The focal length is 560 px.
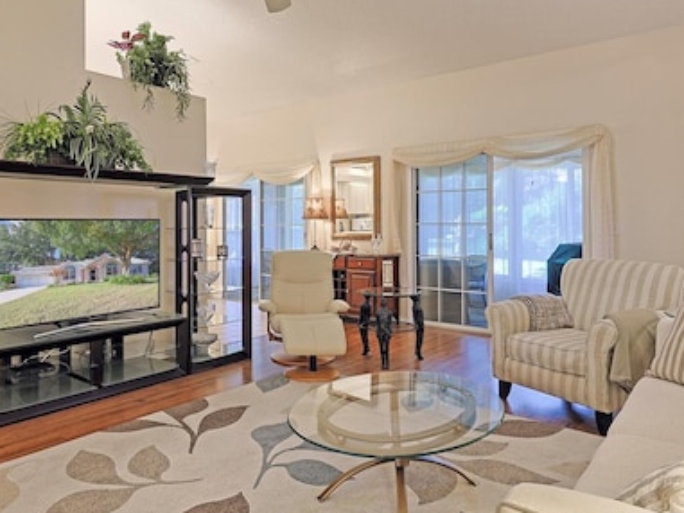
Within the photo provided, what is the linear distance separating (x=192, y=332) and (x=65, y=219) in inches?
57.0

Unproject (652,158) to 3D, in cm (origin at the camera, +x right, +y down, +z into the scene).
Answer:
(268, -88, 514)

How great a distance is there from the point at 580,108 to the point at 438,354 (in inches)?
105

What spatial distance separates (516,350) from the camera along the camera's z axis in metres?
3.64

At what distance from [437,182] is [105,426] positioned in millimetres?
4490

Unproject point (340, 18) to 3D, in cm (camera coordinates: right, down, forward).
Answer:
(-2, -224, 508)

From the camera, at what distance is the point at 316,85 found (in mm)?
6655

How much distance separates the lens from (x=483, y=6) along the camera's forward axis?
4.77 m

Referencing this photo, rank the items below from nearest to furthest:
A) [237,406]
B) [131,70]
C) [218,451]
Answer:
[218,451] < [237,406] < [131,70]

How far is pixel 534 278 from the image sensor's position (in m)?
6.09

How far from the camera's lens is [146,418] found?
10.9 feet

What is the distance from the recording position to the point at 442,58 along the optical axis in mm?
5748

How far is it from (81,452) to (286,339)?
1790 millimetres

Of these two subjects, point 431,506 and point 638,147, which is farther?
point 638,147

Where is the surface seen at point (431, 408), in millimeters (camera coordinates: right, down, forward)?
(384, 663, 2598)

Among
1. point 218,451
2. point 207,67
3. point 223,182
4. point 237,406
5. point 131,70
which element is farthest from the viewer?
point 223,182

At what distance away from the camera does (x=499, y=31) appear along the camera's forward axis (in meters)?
5.15

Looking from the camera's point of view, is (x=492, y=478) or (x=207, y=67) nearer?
(x=492, y=478)

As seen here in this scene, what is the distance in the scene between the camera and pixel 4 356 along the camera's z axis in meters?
3.23

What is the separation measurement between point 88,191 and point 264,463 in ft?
8.63

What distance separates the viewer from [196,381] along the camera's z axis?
419 centimetres

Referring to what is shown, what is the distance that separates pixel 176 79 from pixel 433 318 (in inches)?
152

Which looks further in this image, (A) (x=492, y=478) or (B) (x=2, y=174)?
(B) (x=2, y=174)
